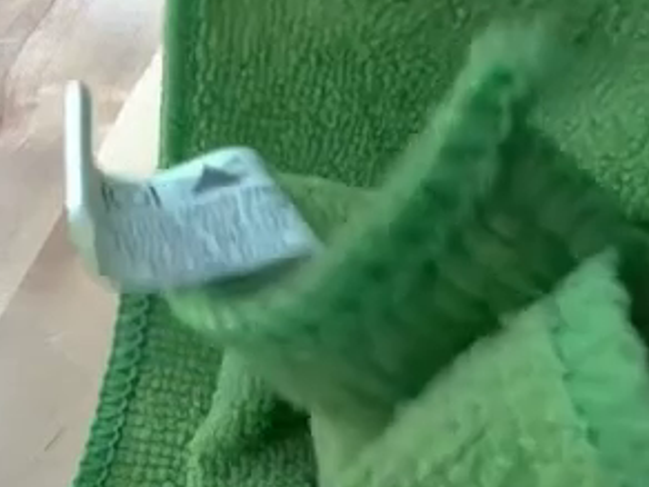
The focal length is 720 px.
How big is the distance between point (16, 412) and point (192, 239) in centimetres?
6.7

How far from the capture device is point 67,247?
0.142 metres

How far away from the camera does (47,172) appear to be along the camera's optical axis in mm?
155

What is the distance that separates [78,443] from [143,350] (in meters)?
0.018

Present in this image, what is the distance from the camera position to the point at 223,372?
4.36 inches

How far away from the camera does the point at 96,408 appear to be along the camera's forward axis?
0.370 ft

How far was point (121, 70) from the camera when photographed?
0.567 feet

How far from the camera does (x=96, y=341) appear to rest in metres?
0.128

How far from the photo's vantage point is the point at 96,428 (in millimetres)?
111

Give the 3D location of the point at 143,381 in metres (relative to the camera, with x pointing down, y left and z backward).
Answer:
(0.022, 0.029, -0.115)

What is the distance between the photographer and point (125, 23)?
184mm

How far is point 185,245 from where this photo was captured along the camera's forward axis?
7.4 centimetres

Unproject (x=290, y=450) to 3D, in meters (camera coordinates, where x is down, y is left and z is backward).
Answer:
(0.030, 0.005, -0.103)

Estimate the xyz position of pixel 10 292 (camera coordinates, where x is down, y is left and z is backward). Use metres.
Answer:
(0.009, 0.059, -0.137)
